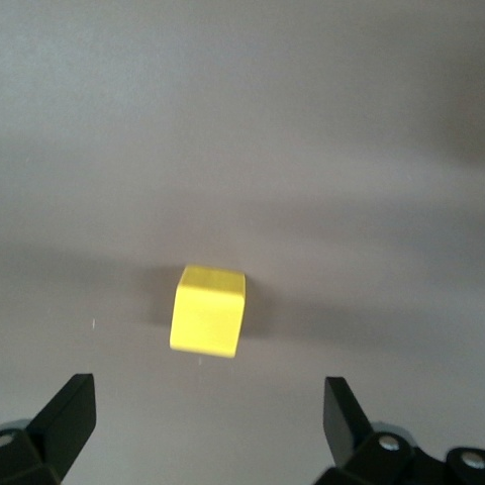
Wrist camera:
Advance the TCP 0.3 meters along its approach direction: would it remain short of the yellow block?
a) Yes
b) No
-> b) No
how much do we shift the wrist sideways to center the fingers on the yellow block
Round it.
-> 0.01 meters to the left
